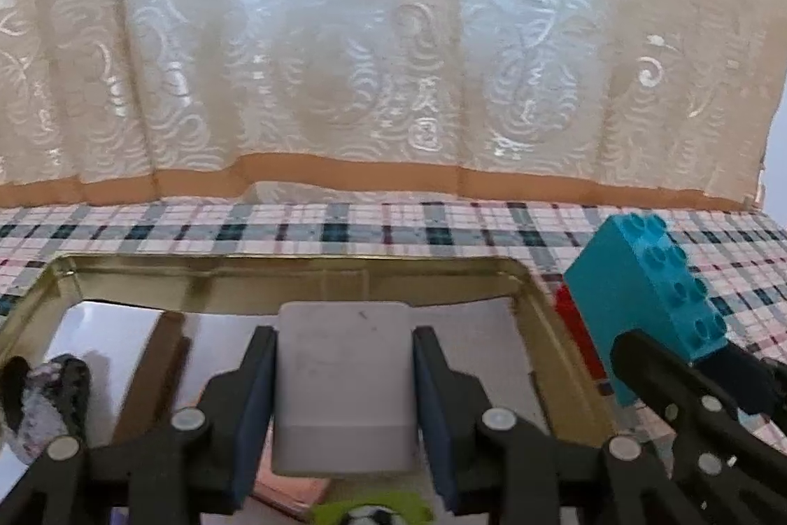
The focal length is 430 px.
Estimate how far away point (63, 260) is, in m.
0.22
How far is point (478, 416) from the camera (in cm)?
7.7
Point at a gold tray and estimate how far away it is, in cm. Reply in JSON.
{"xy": [225, 284], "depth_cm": 24.2}
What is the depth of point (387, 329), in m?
0.11
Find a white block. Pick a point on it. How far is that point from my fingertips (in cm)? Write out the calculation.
Where the fingertips would meet: pixel (343, 342), depth ≈ 13.1 cm
White block: pixel (346, 417), depth ≈ 9.7 cm
Forward = object depth − fingertip depth = 9.7 − 13.1 = -3.4 cm
Right of the fingertips ≈ 0.1 cm
Down from the fingertips ≈ 1.1 cm
Straight-line distance = √(forward² + right² + down²) = √((-3.4)² + 0.1² + 1.1²) = 3.6 cm
